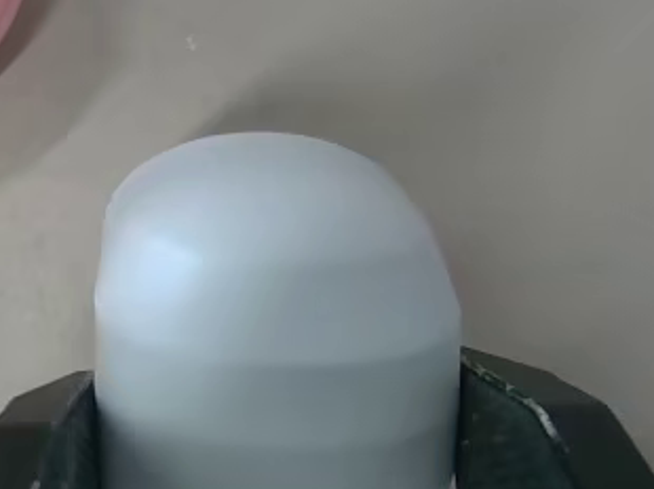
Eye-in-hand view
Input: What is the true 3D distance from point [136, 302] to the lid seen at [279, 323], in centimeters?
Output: 1.8 cm
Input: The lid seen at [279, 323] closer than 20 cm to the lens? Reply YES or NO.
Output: YES
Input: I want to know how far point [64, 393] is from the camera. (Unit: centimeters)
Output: 8.8 cm
